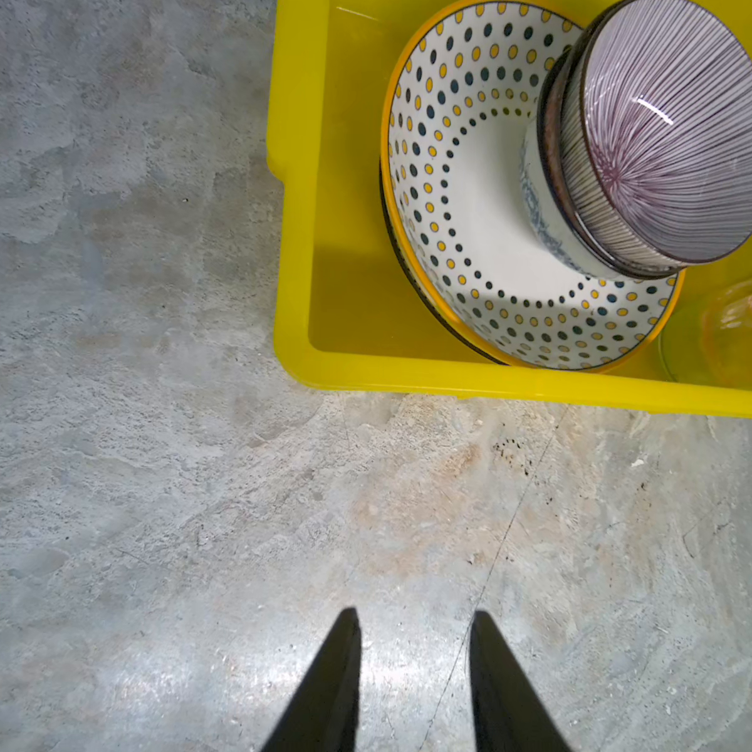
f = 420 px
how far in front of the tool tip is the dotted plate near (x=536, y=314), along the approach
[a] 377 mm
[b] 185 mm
[b]
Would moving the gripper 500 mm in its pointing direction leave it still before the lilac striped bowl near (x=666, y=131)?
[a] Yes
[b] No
[b]
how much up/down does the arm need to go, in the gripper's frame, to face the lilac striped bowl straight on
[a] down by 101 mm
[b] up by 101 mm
[b]
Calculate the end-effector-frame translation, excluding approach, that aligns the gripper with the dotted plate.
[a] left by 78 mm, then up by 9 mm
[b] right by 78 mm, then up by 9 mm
[b]
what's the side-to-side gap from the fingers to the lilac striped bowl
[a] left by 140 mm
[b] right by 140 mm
[b]
